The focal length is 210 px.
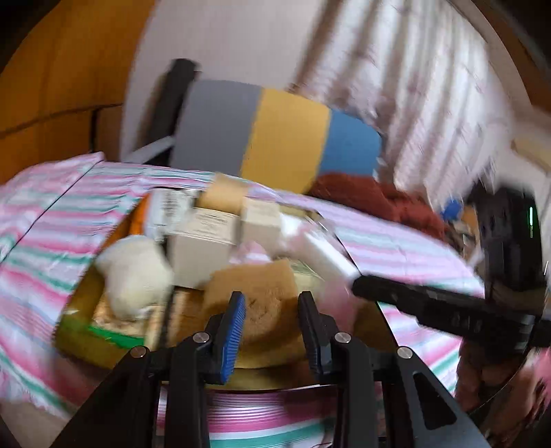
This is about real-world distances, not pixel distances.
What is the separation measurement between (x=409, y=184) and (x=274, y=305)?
5.181ft

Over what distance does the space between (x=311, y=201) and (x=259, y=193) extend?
15.3 centimetres

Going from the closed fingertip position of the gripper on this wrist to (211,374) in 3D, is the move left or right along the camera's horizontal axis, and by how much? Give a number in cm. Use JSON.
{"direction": "left", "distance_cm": 2.1}

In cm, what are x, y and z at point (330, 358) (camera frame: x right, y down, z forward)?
(2.3, 4.5, 7.0)

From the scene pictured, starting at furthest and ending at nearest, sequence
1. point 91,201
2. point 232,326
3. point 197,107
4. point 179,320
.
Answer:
1. point 197,107
2. point 91,201
3. point 179,320
4. point 232,326

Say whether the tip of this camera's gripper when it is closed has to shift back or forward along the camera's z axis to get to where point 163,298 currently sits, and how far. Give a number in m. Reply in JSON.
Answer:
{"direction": "forward", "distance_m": 0.031}

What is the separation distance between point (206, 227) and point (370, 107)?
132.6cm

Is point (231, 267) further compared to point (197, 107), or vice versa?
point (197, 107)

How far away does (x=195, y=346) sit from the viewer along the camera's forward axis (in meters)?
0.07

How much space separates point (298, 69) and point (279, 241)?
4.207ft

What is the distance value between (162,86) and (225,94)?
1.671 feet

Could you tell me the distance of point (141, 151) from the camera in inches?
24.85

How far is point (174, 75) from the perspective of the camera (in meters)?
0.80

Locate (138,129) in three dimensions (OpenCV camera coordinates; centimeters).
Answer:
(-86.4, -73.3, 104.8)

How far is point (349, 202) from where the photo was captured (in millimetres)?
619

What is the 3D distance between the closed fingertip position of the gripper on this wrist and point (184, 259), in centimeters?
7.6

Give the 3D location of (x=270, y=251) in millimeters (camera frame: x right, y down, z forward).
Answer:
(0, 12, 247)

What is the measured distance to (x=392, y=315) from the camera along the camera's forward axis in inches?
10.08

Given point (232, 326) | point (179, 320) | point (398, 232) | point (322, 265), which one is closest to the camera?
point (232, 326)

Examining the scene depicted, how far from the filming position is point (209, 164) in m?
0.96

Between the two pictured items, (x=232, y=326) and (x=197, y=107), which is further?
(x=197, y=107)

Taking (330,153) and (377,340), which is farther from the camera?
(330,153)

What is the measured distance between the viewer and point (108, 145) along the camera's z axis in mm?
898

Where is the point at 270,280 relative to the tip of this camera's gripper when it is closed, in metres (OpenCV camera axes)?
(0.000, -0.009, 0.008)

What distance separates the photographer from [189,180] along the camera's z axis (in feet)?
1.48

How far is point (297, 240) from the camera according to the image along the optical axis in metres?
0.23

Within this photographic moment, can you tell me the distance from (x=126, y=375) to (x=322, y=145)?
3.734 feet
